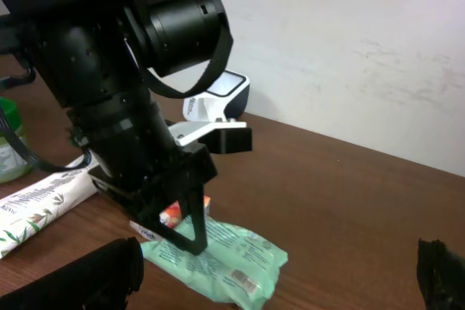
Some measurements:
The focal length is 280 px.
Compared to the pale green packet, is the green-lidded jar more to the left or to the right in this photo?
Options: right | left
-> left
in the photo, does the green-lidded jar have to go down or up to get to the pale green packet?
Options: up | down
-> down
